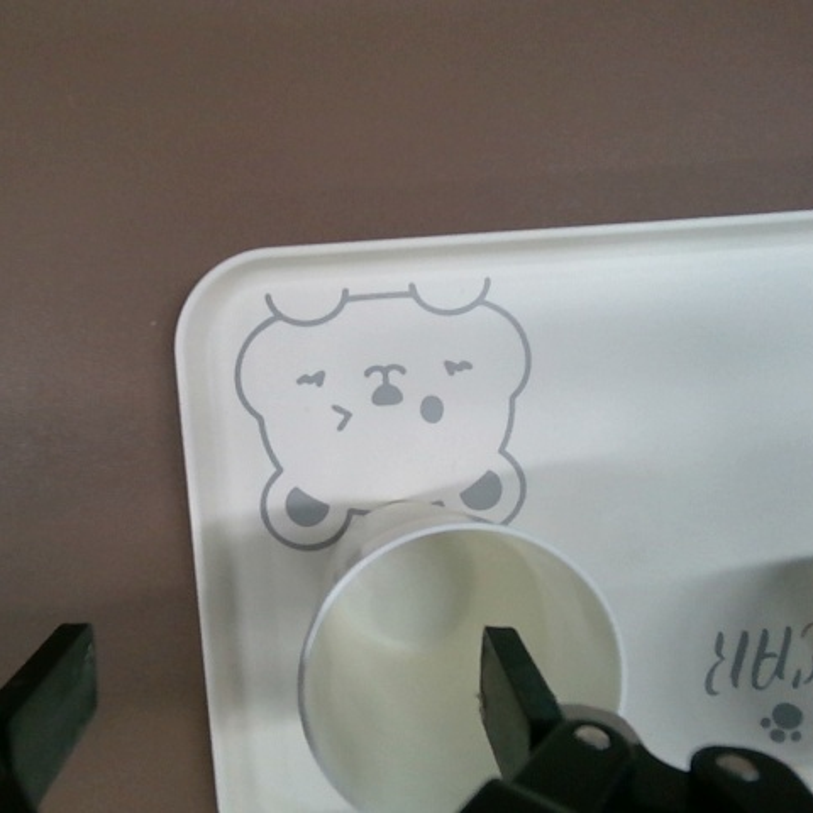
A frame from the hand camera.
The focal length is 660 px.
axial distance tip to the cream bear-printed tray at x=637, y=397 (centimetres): 7.6
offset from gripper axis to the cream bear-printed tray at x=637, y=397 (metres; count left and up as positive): [-0.121, 0.062]
